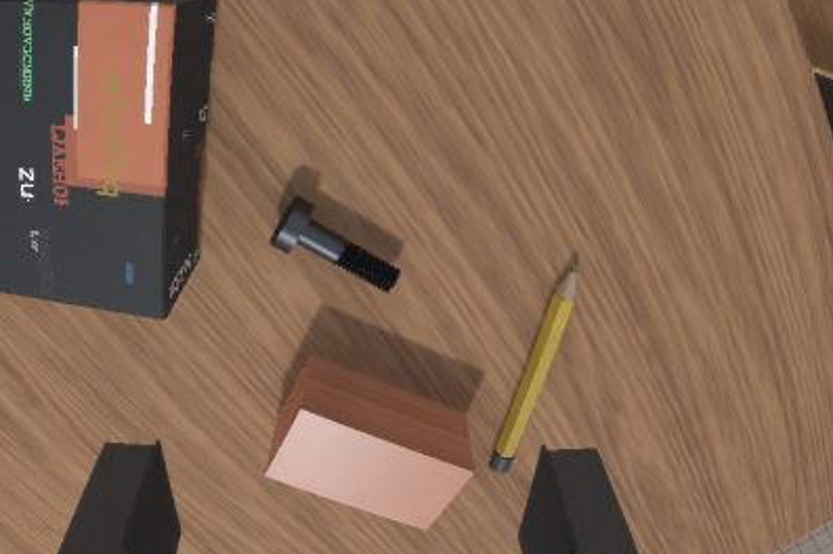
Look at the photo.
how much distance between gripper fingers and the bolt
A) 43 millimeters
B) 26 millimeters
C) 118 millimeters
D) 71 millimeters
C
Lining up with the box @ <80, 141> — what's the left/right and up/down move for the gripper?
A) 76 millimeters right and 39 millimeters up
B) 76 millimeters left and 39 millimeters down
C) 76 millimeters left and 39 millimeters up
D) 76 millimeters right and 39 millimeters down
C
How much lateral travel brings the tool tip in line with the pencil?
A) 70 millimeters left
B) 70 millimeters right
B
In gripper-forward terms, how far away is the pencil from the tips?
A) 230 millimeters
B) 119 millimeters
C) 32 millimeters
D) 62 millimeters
B
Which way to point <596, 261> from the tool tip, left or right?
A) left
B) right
B
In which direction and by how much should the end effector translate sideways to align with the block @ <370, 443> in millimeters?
6 millimeters right
